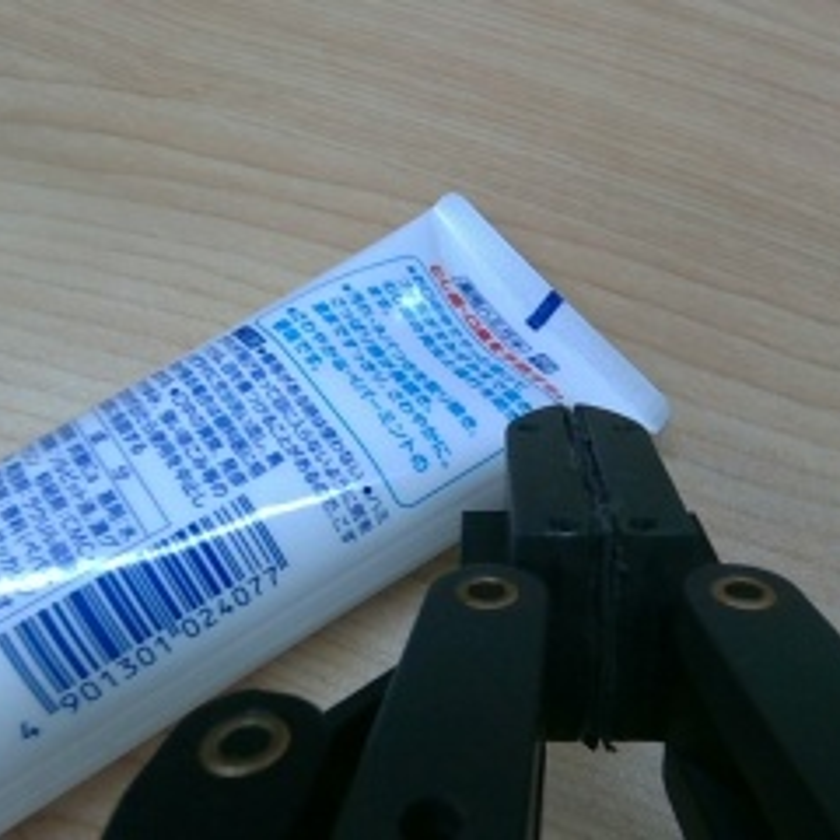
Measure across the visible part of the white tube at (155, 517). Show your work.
Actual size ~ 4.2 cm
Opposite edges: (93, 410), (245, 670)
Apparent size = sqrt((245 - 93)**2 + (670 - 410)**2) = 301 px
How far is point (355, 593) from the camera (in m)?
0.11
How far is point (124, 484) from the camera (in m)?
0.10
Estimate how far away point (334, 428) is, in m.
0.11
